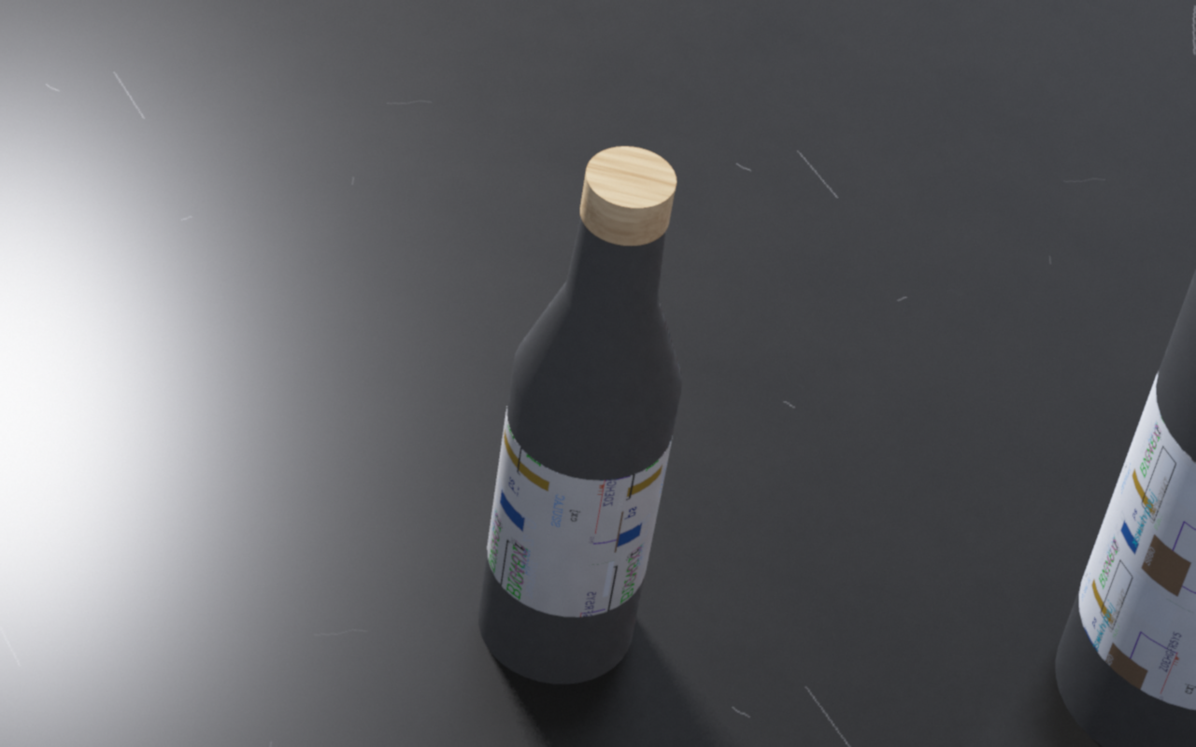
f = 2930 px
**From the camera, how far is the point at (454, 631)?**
~112 centimetres

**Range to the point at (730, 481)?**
~119 centimetres

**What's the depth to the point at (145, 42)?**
~134 centimetres

